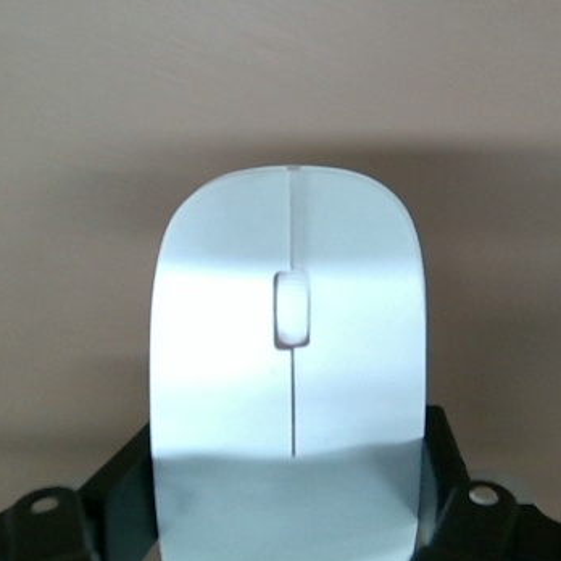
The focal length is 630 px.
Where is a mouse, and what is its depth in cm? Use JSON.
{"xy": [286, 373], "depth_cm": 12.9}
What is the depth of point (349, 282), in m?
0.13
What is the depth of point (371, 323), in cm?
13.2
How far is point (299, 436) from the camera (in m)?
0.13
